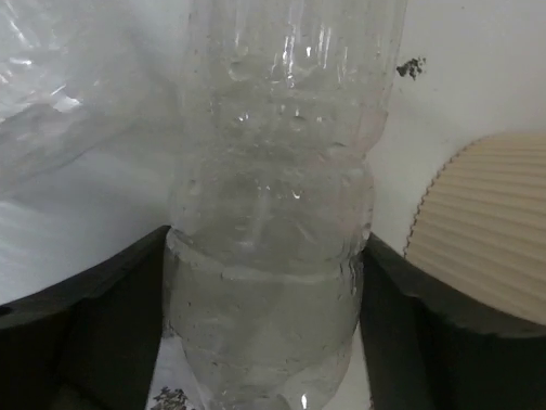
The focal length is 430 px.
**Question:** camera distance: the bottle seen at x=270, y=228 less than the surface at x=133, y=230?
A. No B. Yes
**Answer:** B. Yes

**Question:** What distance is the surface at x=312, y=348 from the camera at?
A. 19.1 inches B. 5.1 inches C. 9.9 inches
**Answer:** B. 5.1 inches

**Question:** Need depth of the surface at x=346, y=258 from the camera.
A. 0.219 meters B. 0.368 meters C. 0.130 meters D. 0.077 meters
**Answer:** C. 0.130 meters

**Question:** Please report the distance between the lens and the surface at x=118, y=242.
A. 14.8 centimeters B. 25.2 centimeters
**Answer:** A. 14.8 centimeters

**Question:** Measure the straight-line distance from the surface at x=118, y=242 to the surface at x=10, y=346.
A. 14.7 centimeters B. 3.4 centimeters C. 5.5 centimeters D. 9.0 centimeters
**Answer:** D. 9.0 centimeters

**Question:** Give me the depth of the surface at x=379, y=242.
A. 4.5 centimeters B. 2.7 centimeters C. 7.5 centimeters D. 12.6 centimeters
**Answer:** D. 12.6 centimeters

